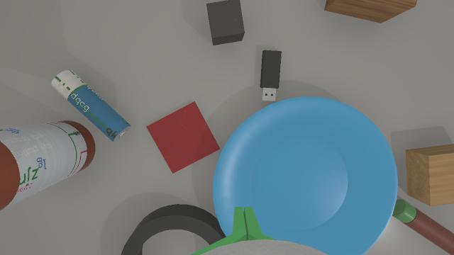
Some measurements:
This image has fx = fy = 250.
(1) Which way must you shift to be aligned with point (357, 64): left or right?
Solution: Right.
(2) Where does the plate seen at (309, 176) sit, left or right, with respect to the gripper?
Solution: Right.
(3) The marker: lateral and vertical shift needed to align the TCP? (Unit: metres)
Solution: 0.175 m to the right / 0.049 m down.
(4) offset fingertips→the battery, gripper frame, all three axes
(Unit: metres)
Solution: 0.124 m to the left / 0.063 m up / 0.080 m forward.
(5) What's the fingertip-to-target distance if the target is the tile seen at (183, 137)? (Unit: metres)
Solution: ~0.115 m.
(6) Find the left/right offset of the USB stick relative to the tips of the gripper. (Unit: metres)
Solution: 0.031 m to the right.
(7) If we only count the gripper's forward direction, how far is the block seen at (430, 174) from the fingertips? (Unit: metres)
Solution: ~0.078 m.
